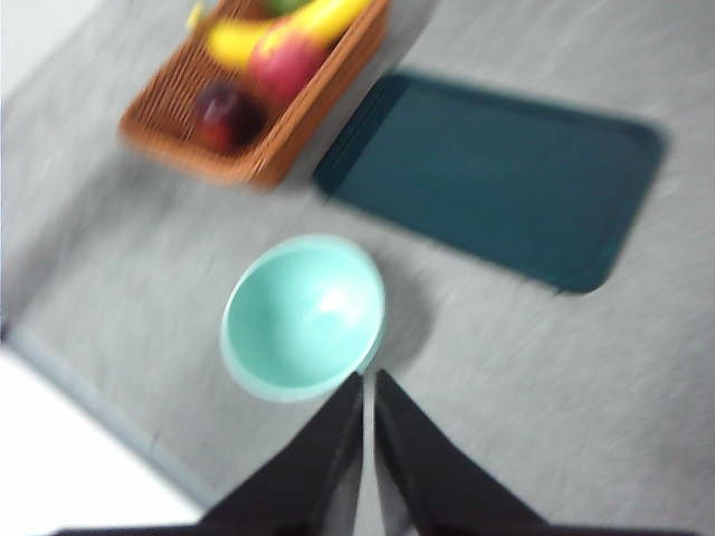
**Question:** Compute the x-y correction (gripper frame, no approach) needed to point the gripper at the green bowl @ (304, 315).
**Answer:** left: 5.1 cm / down: 11.2 cm

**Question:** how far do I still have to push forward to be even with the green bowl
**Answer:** 26.1 cm

